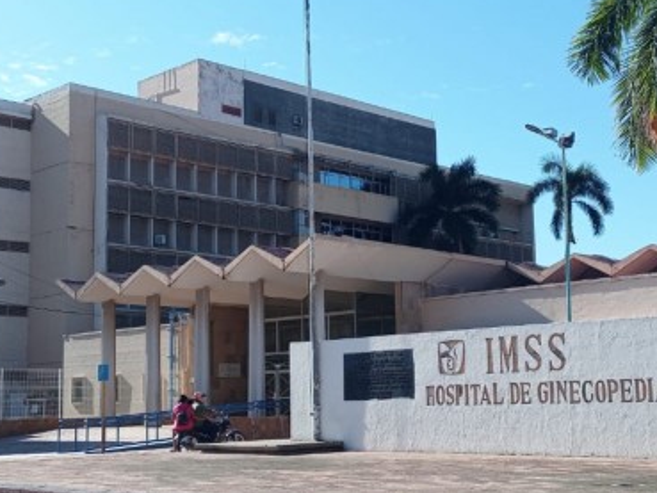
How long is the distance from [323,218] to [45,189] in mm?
15872

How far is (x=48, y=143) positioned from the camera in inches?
2298

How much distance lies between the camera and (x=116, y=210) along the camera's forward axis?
58.1 metres

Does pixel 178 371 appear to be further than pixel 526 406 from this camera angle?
Yes

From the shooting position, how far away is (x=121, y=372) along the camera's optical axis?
144 ft

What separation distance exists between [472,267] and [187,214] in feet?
96.9

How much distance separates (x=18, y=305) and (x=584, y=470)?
46.4 m

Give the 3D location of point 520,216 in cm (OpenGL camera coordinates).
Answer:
(1370, 216, -7815)

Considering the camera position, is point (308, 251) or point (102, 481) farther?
point (308, 251)

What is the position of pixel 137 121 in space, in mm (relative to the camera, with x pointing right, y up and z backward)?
(-10297, 6739, -59636)

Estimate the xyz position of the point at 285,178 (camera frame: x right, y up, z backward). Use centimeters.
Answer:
(-256, 406, -6607)

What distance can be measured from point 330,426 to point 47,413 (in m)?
22.2

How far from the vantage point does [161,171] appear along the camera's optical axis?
2395 inches

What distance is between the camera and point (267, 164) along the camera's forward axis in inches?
2553

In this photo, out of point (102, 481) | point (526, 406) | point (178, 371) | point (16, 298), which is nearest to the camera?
point (102, 481)

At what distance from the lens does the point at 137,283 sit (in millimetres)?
36238

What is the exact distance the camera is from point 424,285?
33892 mm

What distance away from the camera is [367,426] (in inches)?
910

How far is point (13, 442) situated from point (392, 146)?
1830 inches

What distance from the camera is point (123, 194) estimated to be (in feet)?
191

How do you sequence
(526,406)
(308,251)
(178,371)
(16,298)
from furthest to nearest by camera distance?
(16,298)
(178,371)
(308,251)
(526,406)

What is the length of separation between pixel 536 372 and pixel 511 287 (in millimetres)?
13676

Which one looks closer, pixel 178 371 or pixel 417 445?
pixel 417 445
